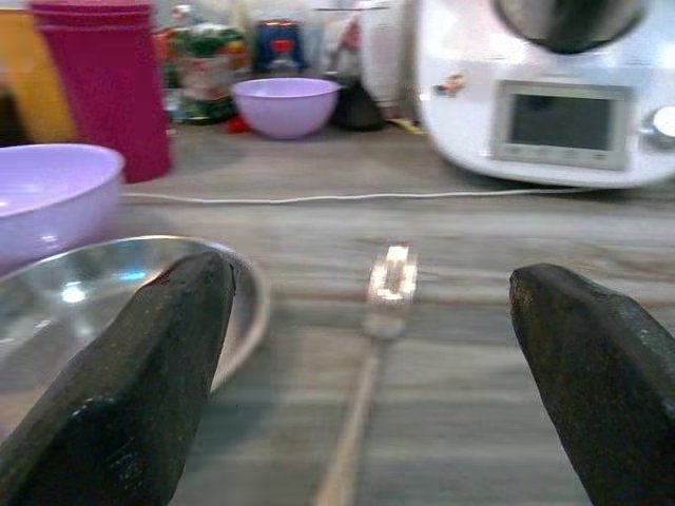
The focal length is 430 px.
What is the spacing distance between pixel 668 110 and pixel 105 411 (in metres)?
0.478

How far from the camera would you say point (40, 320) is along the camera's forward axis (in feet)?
0.781

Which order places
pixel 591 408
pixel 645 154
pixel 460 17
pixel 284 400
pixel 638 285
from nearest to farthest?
pixel 591 408 < pixel 284 400 < pixel 638 285 < pixel 645 154 < pixel 460 17

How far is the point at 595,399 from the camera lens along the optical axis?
0.069 metres

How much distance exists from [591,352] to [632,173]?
390 millimetres

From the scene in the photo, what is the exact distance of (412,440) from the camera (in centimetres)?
18.3

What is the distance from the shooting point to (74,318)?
0.246 m

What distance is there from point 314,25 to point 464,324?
557 mm

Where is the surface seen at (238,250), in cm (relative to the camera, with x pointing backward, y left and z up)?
(-32.1, 7.2, -0.2)

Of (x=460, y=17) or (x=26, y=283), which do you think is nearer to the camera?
(x=26, y=283)

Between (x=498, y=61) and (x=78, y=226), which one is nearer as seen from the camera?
(x=78, y=226)

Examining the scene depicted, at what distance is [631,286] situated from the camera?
283mm

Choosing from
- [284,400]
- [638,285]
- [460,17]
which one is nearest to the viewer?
[284,400]

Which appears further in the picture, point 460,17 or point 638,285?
point 460,17

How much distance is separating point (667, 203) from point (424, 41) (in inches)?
11.15

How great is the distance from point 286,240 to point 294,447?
18.0 centimetres

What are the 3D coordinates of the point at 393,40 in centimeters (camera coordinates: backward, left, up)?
(-59.3, -8.3, 28.7)

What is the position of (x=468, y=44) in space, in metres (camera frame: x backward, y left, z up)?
(-0.436, -0.137, 0.208)

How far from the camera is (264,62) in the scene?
0.633m

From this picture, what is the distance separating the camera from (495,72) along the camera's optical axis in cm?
42.3

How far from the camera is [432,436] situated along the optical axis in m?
0.184

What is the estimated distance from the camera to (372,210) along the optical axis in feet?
1.254

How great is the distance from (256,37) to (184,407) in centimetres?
66.0
